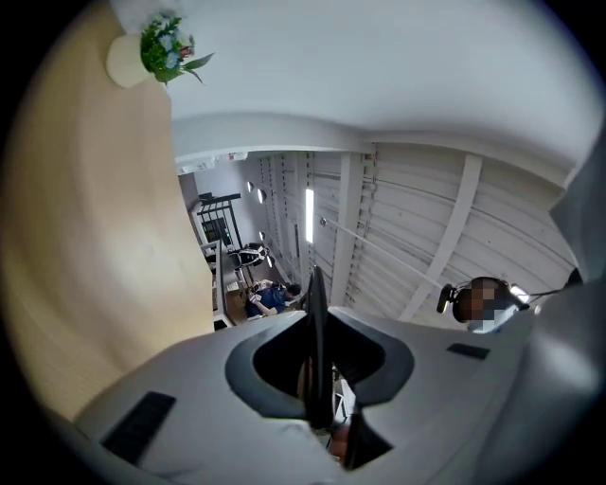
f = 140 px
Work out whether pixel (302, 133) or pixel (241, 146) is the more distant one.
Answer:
pixel (302, 133)
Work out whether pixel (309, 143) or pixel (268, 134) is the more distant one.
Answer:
pixel (309, 143)
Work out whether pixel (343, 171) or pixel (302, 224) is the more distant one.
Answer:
pixel (302, 224)
